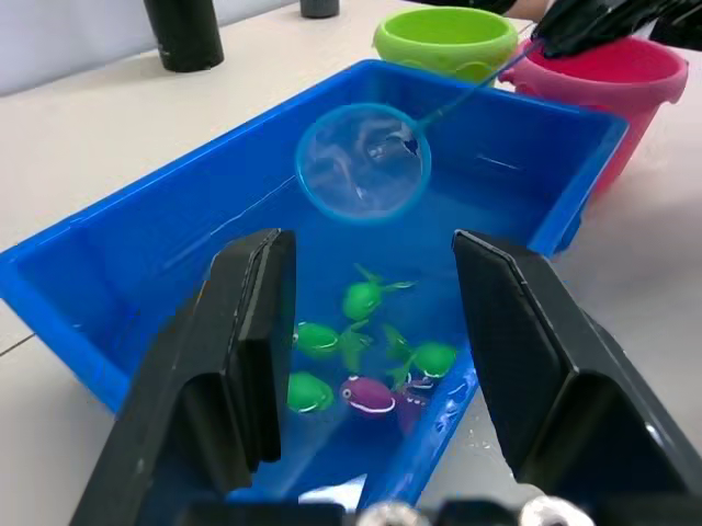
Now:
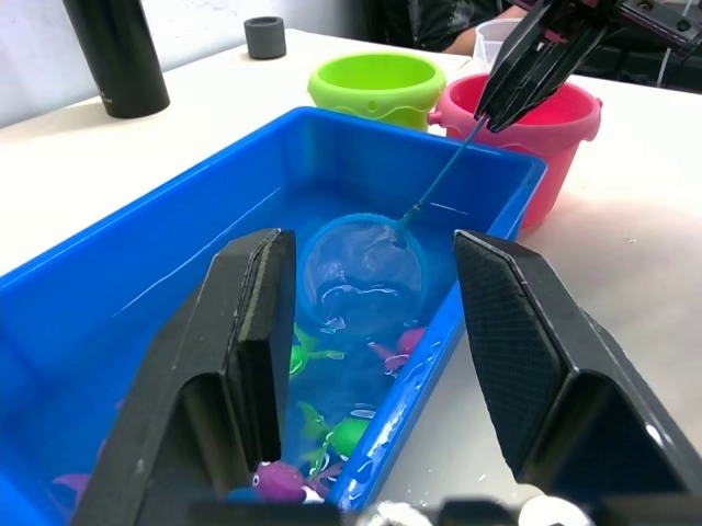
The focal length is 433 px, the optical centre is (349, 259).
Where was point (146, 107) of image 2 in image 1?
[202, 62]
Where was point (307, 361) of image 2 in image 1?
[376, 306]
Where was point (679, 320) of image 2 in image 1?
out of view
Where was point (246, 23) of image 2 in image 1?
out of view
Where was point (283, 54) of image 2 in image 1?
[336, 13]
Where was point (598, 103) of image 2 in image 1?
[684, 63]
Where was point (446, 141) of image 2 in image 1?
[519, 98]
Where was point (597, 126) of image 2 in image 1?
[682, 88]
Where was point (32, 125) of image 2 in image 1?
[93, 76]
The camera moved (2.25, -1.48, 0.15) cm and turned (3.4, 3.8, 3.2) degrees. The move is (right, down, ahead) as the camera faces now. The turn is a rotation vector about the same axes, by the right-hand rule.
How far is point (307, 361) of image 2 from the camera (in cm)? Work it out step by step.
In image 1: (376, 306)
Lens distortion: small
With the camera's turn undone = (376, 306) rotated by (-3.4, -3.8, -3.2) degrees = (351, 331)
Shift in x = 351 - 307 = 44 px
Pixels from centre = 351 - 349 = 2 px
Depth = (focal length × move right - pixels from centre × move ahead) / shift = (433 × 2.25 - 2 × 0.15) / 44 = (974.25 - 0.3) / 44 = 973.95 / 44 = 22.1 cm
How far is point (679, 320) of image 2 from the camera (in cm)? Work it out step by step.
In image 1: out of view, so can't triangulate
Depth ≈ 26.7 cm
